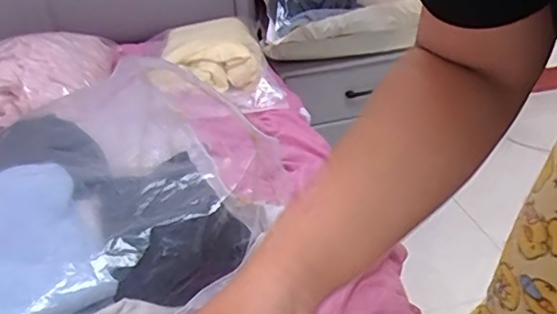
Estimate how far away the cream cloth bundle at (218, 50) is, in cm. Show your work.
Opposite edges: (161, 54), (263, 54)
Actual size ≈ 21.6 cm
Size in the image = 263 - 161 = 102 px
Focal length ≈ 550 px
Depth = focal length × actual size / size in the image = 550 × 21.6 / 102 = 116.5 cm
